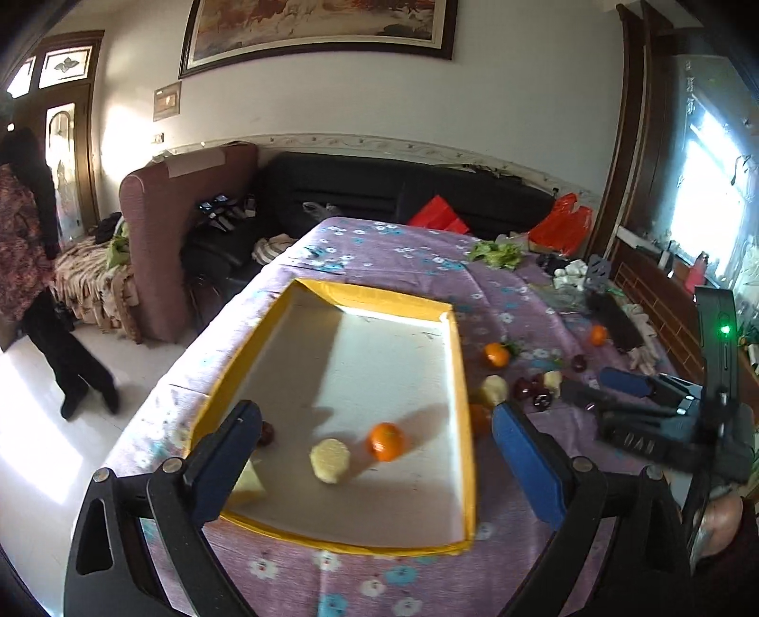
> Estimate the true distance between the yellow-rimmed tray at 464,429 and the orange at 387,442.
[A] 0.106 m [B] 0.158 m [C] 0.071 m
[C] 0.071 m
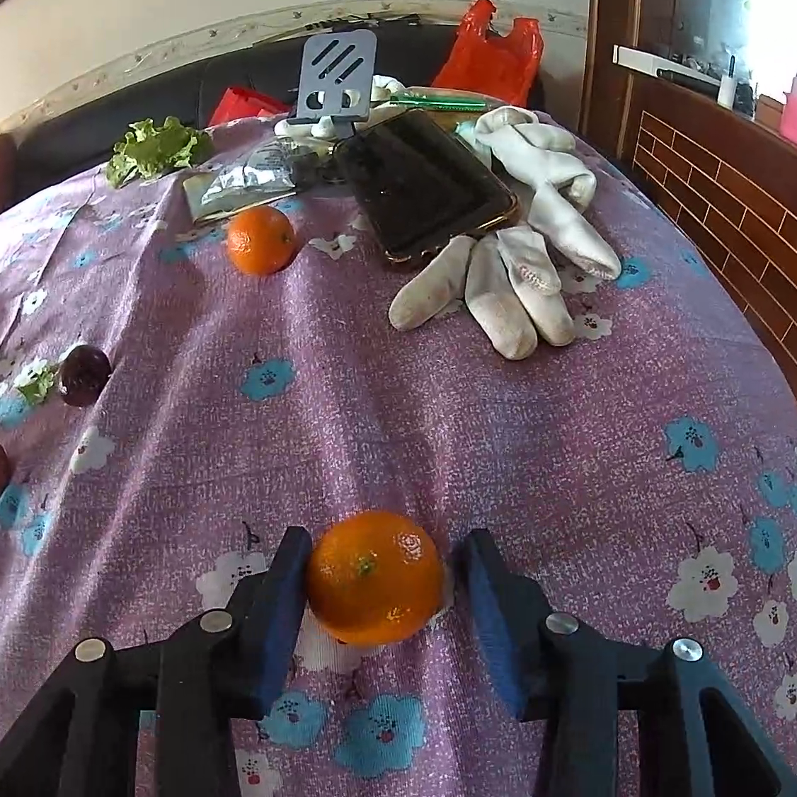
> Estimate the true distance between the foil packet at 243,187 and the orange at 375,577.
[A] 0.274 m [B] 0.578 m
[A] 0.274 m
